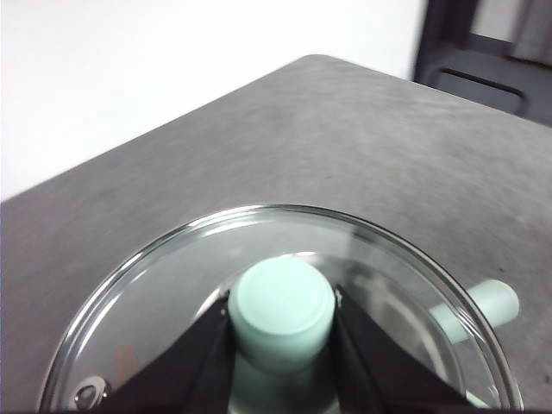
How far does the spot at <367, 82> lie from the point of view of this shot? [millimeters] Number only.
783

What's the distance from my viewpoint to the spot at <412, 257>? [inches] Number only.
7.0

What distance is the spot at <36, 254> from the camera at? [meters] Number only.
0.447

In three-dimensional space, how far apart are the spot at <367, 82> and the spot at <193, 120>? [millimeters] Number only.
357

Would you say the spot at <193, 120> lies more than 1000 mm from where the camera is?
no

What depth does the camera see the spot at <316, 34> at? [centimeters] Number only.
86.7

